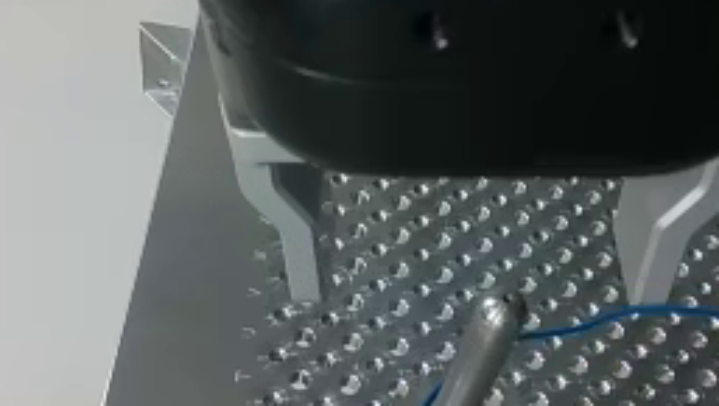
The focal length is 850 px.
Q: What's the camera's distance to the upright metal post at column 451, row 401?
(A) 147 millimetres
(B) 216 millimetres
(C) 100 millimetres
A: B
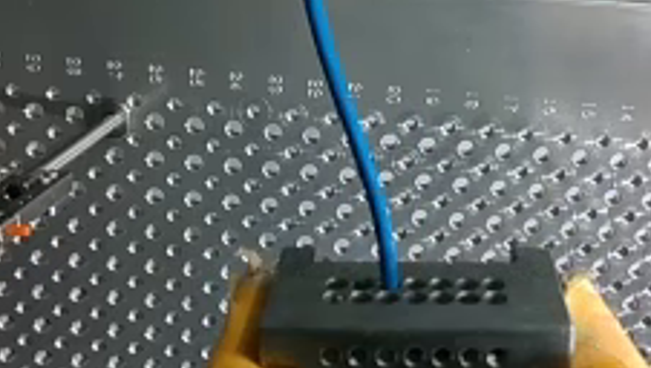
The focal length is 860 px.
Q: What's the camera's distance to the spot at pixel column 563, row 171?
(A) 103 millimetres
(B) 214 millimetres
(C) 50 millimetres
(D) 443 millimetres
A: D
